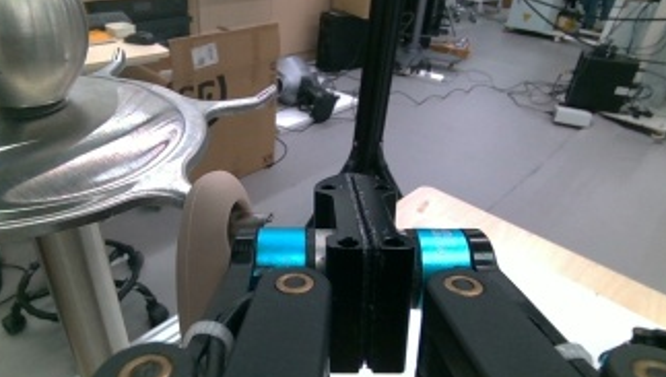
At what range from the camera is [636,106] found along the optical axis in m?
3.027

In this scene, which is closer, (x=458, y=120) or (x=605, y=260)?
(x=605, y=260)

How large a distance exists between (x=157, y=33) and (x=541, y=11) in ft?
13.693

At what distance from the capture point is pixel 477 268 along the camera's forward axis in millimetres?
84

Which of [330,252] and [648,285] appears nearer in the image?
[330,252]

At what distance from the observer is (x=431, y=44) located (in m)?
3.919

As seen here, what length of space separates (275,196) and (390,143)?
0.837m

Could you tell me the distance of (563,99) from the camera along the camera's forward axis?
9.991 feet

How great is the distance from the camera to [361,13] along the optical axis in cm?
331.5

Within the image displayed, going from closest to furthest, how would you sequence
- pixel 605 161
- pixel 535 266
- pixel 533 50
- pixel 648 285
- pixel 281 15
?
pixel 535 266
pixel 648 285
pixel 605 161
pixel 281 15
pixel 533 50

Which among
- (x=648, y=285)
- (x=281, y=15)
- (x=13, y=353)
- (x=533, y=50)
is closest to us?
(x=13, y=353)

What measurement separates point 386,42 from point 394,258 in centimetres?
145.1

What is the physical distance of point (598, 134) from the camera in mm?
2830

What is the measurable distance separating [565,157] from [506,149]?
0.319m

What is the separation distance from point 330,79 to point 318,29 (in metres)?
0.464

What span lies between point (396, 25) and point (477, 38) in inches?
143.91

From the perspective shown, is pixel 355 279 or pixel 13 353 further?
pixel 13 353

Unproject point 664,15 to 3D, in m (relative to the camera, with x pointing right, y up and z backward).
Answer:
(2.041, 1.068, -2.866)

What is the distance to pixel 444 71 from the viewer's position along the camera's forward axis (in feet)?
11.890

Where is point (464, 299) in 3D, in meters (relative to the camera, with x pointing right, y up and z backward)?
(0.020, -0.017, -0.070)

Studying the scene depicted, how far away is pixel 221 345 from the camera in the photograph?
60 millimetres

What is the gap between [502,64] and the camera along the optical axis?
3915 millimetres

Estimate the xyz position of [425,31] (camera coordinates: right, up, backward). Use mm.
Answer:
(785, 1336, -3867)
